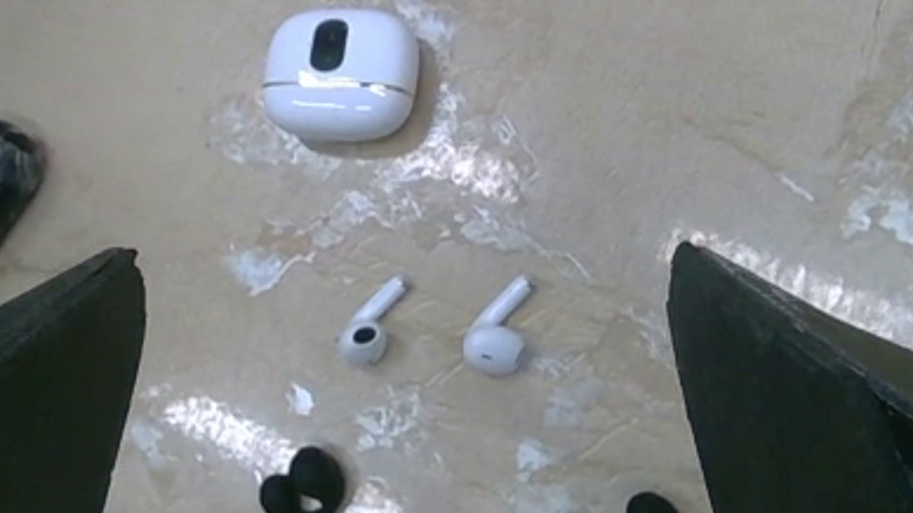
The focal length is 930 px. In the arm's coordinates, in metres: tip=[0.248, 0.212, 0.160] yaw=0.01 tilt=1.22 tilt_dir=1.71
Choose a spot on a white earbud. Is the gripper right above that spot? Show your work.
White earbud: pixel (495, 351)
Where the gripper would land: (566, 360)
Offset right in the image ≈ -0.019 m
Offset up in the image ≈ 0.002 m
Image right, in the arm's axes = (cos(yaw), sin(yaw)) = (cos(0.01), sin(0.01)) = (1.000, 0.010)
Image up, in the arm's axes = (-sin(yaw), cos(yaw)) = (-0.010, 1.000)
Move = offset right × image right + offset up × image up = -0.019 × (1.000, 0.010) + 0.002 × (-0.010, 1.000) = (-0.019, 0.002) m
Goal = tip + move = (0.248, 0.212) + (-0.019, 0.002) = (0.229, 0.214) m
Length of the move = √((-0.019)² + 0.002²) = 0.019 m
Lined up (within 0.02 m)? 0.019 < 0.02, so yes
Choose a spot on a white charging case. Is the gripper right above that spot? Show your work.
White charging case: pixel (342, 64)
Where the gripper would land: (566, 360)
Offset right in the image ≈ -0.063 m
Offset up in the image ≈ 0.094 m
Image right, in the arm's axes = (cos(yaw), sin(yaw)) = (cos(0.01), sin(0.01)) = (1.000, 0.010)
Image up, in the arm's axes = (-sin(yaw), cos(yaw)) = (-0.010, 1.000)
Move = offset right × image right + offset up × image up = -0.063 × (1.000, 0.010) + 0.094 × (-0.010, 1.000) = (-0.064, 0.093) m
Goal = tip + move = (0.248, 0.212) + (-0.064, 0.093) = (0.184, 0.305) m
Length of the move = √((-0.064)² + 0.093²) = 0.113 m
Lined up (within 0.02 m)? 0.113 ≥ 0.02, so no
